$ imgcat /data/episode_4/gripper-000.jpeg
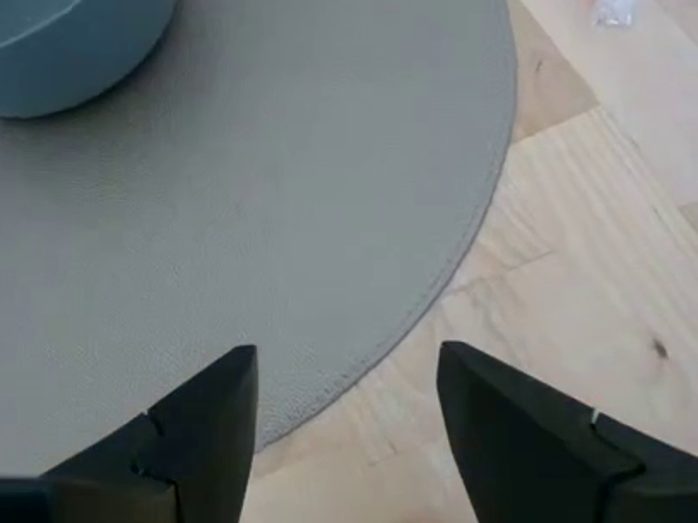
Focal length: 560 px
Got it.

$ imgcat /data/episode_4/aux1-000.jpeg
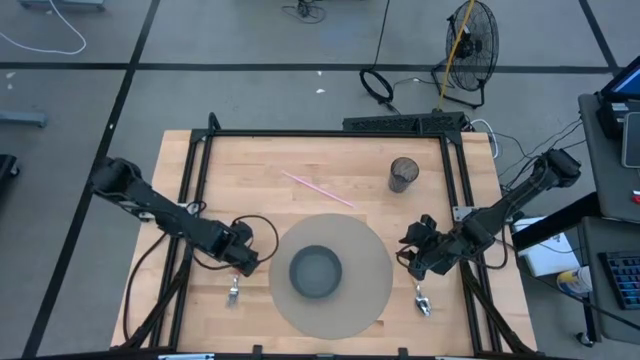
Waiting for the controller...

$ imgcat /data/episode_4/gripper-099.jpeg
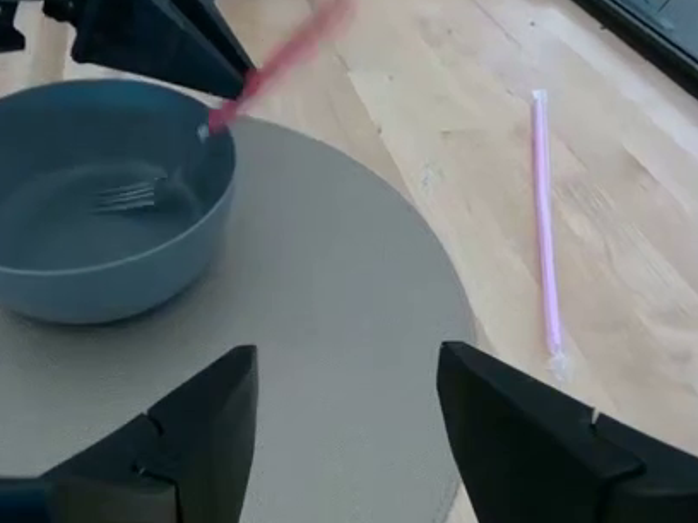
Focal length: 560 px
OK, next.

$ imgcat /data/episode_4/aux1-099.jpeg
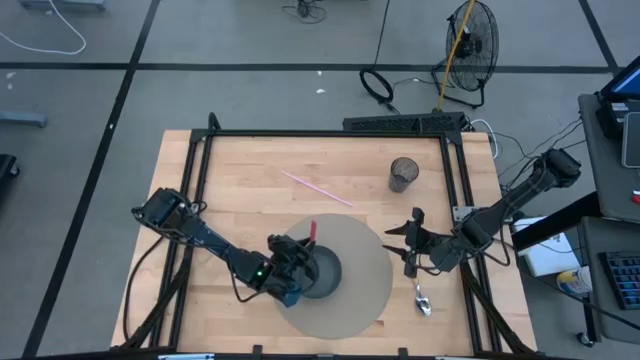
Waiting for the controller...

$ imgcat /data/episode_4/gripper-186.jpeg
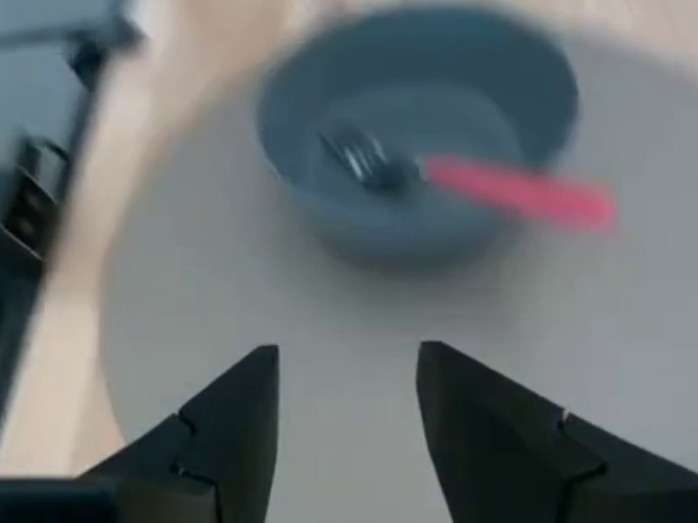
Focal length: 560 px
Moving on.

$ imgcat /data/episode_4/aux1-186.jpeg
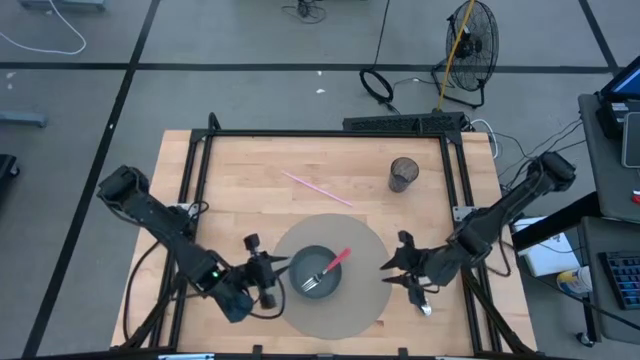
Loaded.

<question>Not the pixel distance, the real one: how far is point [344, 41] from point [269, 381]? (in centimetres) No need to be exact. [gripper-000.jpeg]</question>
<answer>16 cm</answer>
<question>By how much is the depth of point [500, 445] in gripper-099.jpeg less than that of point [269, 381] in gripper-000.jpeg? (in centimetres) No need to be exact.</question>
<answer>12 cm</answer>
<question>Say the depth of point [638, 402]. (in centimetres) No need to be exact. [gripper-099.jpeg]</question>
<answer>30 cm</answer>
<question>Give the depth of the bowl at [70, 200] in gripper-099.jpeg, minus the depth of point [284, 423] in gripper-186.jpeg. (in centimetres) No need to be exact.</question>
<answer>7 cm</answer>
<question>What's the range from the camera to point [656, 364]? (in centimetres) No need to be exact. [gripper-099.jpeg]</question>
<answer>32 cm</answer>
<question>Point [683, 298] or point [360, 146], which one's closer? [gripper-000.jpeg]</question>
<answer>point [683, 298]</answer>
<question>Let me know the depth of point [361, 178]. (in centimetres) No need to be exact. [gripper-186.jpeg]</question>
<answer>34 cm</answer>
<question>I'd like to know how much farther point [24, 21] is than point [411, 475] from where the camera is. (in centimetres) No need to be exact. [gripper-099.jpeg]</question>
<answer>25 cm</answer>
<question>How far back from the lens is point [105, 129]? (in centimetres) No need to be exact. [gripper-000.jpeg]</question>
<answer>25 cm</answer>
